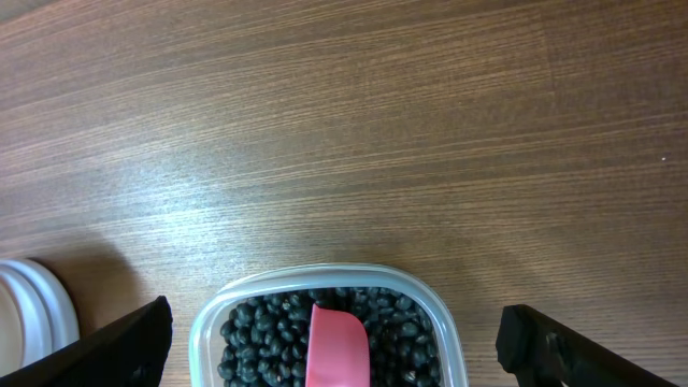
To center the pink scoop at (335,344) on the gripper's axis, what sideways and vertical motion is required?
To center the pink scoop at (335,344) on the tool axis, the gripper moves 3 millimetres left and 84 millimetres down.
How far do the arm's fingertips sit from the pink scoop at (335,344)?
The fingertips are 107 millimetres from the pink scoop at (335,344).
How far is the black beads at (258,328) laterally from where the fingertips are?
51 millimetres left, more or less.
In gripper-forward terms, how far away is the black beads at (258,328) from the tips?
Still 88 millimetres.
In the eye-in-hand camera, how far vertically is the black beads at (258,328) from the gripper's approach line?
Should be 94 millimetres down.
